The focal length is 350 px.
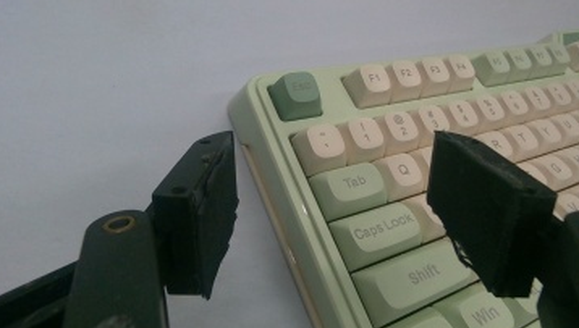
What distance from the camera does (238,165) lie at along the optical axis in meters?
0.16

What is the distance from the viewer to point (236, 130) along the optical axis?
17.1 cm

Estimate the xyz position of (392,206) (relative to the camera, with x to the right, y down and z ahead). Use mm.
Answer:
(39, 16, 131)

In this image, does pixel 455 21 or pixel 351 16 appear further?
pixel 455 21

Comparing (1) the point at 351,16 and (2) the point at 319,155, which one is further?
(1) the point at 351,16

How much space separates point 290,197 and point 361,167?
3.0cm

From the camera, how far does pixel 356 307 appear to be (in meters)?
0.11

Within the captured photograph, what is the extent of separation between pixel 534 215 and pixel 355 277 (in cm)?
6.3

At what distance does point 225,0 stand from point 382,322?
218 mm

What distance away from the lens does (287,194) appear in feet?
0.43

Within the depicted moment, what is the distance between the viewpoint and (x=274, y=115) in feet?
0.48

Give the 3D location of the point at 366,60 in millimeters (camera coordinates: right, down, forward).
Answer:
(51, -69, 232)

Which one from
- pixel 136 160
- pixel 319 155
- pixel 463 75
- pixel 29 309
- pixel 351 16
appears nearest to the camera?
pixel 29 309

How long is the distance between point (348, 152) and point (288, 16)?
0.14m

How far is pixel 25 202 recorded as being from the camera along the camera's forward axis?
0.14m

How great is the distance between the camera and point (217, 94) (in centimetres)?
18.6

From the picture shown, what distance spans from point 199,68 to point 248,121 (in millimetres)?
61

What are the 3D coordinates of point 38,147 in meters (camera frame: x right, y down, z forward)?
(-0.105, -0.007, 0.148)

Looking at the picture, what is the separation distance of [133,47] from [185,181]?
0.15m

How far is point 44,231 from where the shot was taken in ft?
0.43

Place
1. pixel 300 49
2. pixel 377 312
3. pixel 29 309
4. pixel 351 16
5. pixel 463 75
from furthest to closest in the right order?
pixel 351 16
pixel 300 49
pixel 463 75
pixel 377 312
pixel 29 309

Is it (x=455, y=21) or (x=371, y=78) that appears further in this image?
(x=455, y=21)

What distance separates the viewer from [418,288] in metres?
0.11
